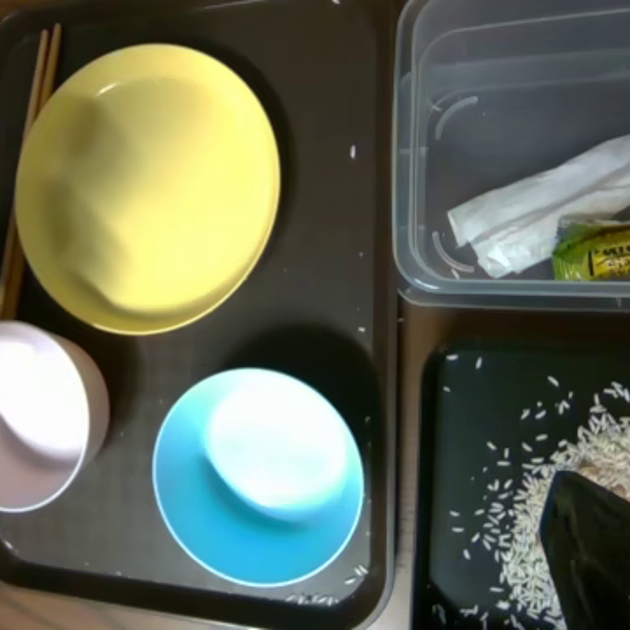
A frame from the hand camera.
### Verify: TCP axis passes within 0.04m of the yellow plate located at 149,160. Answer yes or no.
no

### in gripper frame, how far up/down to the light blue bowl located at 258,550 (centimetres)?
Move the gripper 19.5cm down.

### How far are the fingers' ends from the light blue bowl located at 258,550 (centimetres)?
Close to 26.1cm.

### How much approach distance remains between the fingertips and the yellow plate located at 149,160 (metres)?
Still 0.315m.

